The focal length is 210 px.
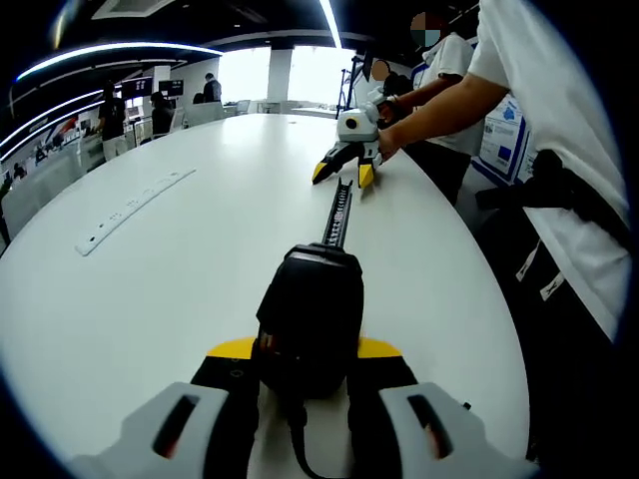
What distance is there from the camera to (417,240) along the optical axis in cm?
26.7

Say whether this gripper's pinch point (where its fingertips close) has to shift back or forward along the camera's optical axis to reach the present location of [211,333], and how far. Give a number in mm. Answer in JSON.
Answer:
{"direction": "forward", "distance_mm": 21}

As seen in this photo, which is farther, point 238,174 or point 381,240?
point 238,174

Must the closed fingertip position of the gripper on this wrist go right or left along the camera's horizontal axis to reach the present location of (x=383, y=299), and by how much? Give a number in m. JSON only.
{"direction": "right", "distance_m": 0.060}

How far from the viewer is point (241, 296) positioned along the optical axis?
168 millimetres

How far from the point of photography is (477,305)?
18.3 cm

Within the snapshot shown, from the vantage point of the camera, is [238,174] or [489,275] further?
[238,174]

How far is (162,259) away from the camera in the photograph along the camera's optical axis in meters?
0.183

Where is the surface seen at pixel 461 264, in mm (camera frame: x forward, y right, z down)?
(238, 200, 29)

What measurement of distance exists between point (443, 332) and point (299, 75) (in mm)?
5884

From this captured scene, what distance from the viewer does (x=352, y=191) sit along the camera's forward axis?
0.366 metres

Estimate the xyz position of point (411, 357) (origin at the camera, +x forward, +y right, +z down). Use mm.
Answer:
(139, 77, 91)

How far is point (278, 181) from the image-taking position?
361mm

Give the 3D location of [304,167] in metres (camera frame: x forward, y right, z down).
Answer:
(0.438, -0.024, -0.167)

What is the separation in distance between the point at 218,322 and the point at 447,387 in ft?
0.631

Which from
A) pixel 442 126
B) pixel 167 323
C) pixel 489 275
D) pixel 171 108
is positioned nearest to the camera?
pixel 167 323

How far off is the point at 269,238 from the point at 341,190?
157 millimetres

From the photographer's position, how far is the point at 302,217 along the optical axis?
0.275m

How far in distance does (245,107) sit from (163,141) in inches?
194.19

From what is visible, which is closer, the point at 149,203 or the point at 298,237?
the point at 298,237

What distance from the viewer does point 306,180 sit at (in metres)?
0.380

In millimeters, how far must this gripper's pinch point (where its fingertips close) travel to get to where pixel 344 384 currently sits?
42

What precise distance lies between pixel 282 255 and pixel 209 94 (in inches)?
150.72

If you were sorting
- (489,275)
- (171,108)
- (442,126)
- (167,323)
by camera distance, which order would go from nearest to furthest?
(167,323) < (489,275) < (442,126) < (171,108)

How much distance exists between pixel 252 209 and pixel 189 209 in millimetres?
96

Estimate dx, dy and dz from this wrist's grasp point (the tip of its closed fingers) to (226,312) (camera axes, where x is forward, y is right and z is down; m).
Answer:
(0.038, -0.075, -0.003)

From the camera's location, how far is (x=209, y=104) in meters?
1.177
